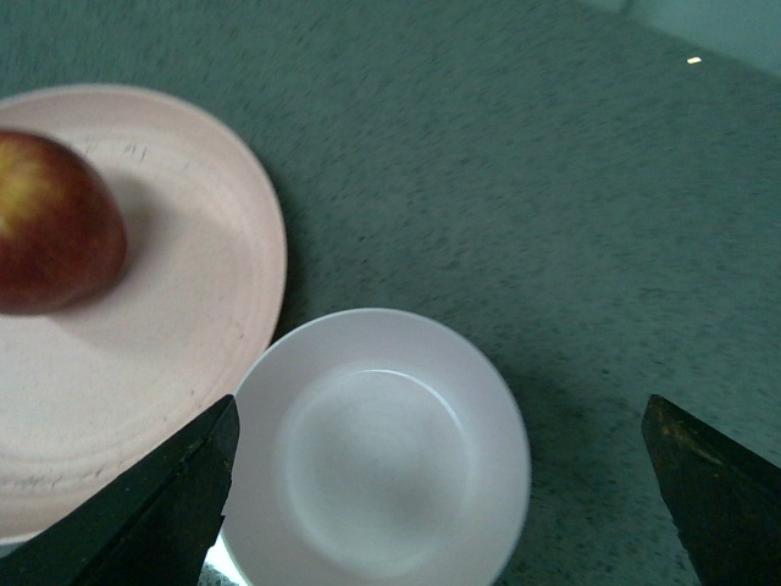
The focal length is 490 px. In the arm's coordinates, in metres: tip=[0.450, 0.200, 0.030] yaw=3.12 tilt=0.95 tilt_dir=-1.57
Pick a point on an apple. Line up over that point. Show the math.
Apple: pixel (64, 235)
Where the gripper would land: (413, 467)
Error right in the picture ≈ -0.143 m
Error up in the picture ≈ 0.082 m
Picture right, in the arm's axes = (cos(yaw), sin(yaw)) = (cos(3.12), sin(3.12)) = (-1.000, 0.022)
Picture up, in the arm's axes = (-sin(yaw), cos(yaw)) = (-0.022, -1.000)
Move = error right × picture right + error up × picture up = -0.143 × (-1.000, 0.022) + 0.082 × (-0.022, -1.000) = (0.141, -0.085) m
Goal = tip + move = (0.450, 0.200) + (0.141, -0.085) = (0.591, 0.115) m
Length of the move = √(0.141² + (-0.085)²) = 0.165 m
Lined up before the move (within 0.02 m)? 0.165 ≥ 0.02, so no
